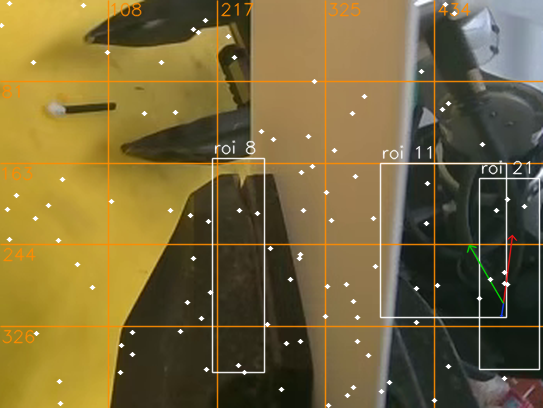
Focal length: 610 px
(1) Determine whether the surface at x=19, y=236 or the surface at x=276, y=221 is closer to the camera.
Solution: It's the surface at x=276, y=221.
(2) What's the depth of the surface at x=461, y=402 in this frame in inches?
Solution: Close to 2.5 inches.
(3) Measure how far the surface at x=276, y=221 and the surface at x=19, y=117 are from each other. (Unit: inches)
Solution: 6.4 inches
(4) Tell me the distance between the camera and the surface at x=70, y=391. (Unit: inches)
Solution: 6.6 inches or so.
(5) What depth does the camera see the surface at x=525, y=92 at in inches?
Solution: It's roughly 12.2 inches from the lens.
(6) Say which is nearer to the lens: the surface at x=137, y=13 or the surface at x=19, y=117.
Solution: The surface at x=19, y=117 sits closer.
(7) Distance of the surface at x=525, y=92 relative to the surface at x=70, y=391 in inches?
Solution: About 10.0 inches, straight-line.
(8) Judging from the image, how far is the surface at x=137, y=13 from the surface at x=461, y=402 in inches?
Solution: They're about 8.4 inches apart.
